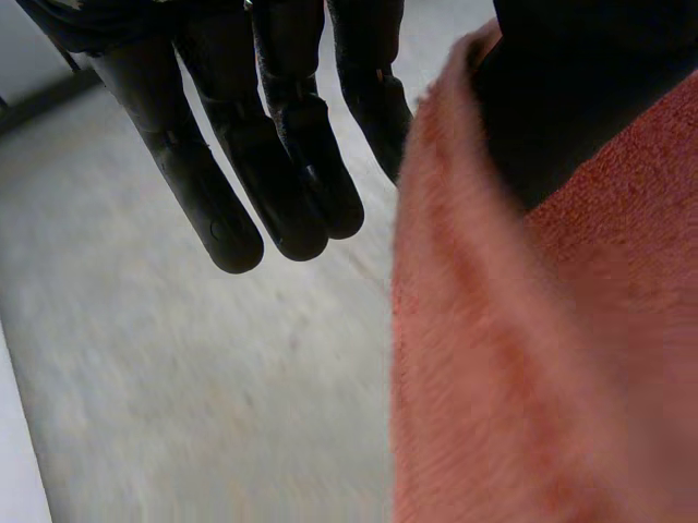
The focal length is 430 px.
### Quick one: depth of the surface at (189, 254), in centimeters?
I'd estimate 81.1 cm.

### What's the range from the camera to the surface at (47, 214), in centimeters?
Approximately 96.6 cm.

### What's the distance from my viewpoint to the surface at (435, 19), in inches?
That's 40.9 in.

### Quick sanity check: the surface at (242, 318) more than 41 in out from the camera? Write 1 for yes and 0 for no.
0

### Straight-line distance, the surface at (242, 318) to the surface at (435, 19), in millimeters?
Estimated: 860 mm.

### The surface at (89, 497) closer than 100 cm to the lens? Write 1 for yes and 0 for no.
1

